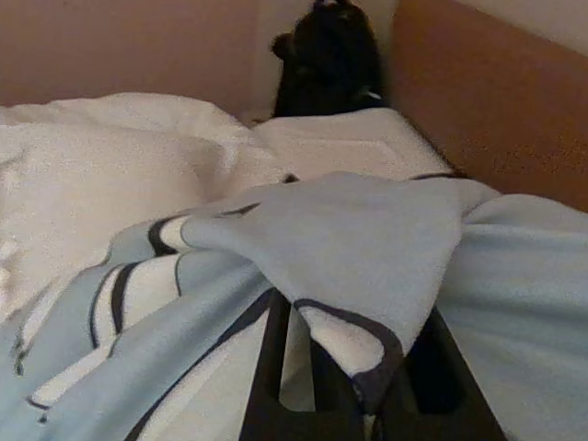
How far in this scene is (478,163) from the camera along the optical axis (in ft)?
3.78

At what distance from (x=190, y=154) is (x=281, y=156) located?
0.29 metres

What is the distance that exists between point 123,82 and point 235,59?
1.288ft

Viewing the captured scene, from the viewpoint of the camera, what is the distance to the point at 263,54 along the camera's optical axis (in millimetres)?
2155

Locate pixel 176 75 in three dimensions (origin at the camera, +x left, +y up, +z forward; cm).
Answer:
(41.2, 50.5, 213.6)

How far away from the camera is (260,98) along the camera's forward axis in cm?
222.8

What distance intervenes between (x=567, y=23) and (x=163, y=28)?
4.774ft

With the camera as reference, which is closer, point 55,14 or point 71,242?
point 71,242

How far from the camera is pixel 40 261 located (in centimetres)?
85.9

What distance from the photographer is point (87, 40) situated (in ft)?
6.66

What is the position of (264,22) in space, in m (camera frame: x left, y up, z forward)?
(0.101, 0.672, 2.093)

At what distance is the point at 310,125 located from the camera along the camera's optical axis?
1.55 m

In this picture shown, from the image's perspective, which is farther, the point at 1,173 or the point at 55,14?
the point at 55,14

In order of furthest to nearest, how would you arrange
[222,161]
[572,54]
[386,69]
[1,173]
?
[386,69]
[222,161]
[1,173]
[572,54]

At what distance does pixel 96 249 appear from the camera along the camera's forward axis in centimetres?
87.8

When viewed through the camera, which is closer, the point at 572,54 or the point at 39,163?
the point at 572,54

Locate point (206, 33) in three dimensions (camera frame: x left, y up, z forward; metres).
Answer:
(0.298, 0.633, 2.090)

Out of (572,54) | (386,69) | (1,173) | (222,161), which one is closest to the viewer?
(572,54)

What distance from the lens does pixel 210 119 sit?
152.9cm

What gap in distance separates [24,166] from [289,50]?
944mm

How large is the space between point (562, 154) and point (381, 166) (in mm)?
464

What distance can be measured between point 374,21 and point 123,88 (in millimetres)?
892

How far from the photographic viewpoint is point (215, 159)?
4.085ft
